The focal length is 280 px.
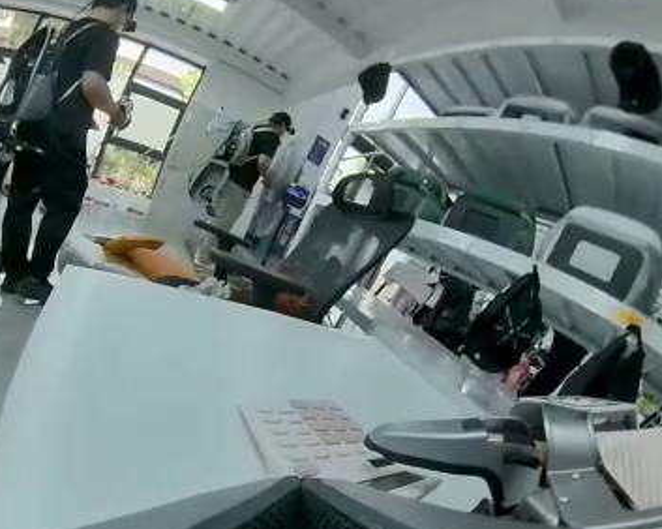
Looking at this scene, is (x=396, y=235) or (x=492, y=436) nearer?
(x=492, y=436)

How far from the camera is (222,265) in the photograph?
0.568 meters

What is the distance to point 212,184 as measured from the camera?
2557 mm

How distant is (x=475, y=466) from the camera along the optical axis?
134mm

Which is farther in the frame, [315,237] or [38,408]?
[315,237]

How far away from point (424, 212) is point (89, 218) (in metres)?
3.474

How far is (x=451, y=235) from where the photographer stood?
0.865 metres

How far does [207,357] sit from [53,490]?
0.188 meters

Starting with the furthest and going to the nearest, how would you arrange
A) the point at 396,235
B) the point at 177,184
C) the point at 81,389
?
the point at 177,184 → the point at 396,235 → the point at 81,389

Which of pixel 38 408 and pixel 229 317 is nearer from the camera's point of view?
pixel 38 408

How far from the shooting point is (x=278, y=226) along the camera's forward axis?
2.180 meters

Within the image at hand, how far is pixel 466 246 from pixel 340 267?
375 mm

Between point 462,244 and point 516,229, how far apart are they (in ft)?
0.714

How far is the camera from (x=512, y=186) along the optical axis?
48.44 inches

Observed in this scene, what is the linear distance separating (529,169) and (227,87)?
4190 millimetres

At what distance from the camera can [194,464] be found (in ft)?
0.435

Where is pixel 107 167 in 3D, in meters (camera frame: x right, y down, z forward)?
(-3.043, -1.564, 3.393)

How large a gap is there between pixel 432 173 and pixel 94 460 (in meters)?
1.778

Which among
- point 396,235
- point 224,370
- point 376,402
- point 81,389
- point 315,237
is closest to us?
point 81,389

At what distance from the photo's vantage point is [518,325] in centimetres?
58.3

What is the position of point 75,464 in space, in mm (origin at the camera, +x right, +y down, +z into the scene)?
(-136, 98, 89)

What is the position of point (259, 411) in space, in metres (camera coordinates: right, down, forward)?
(-0.060, 0.125, 0.215)

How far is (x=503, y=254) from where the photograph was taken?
2.368 feet
